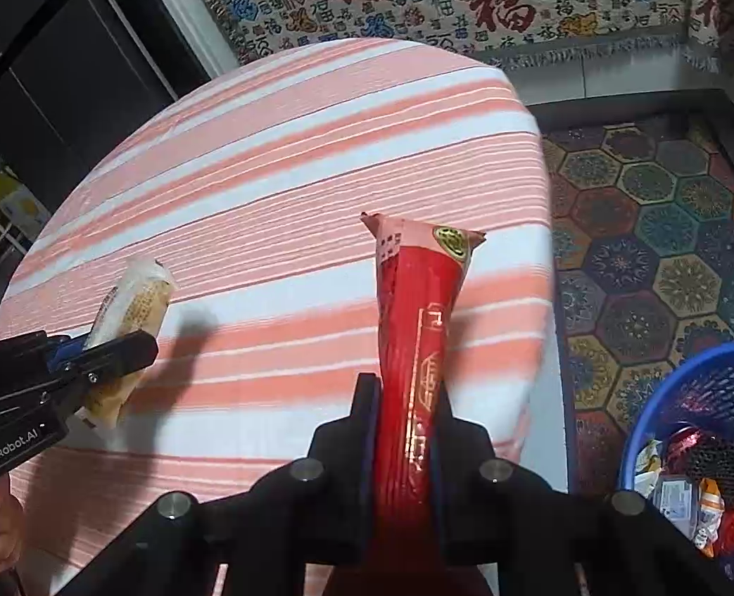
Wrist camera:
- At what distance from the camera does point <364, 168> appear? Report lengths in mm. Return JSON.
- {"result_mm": 290}
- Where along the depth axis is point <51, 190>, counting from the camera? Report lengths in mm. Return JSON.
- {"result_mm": 1208}
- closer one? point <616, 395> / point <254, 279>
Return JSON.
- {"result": "point <254, 279>"}
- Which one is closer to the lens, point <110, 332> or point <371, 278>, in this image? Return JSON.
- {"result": "point <110, 332>"}
